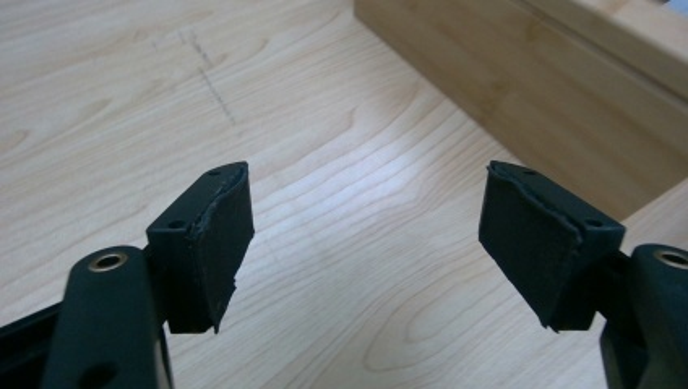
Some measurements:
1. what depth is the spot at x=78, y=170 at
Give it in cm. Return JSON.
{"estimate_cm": 20.1}
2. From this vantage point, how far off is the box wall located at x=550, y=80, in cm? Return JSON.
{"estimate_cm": 16.2}
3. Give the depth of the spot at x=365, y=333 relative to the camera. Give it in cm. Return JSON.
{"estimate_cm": 15.5}
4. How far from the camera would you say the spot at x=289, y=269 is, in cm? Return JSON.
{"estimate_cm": 17.1}
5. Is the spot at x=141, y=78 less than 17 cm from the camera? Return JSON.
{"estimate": false}
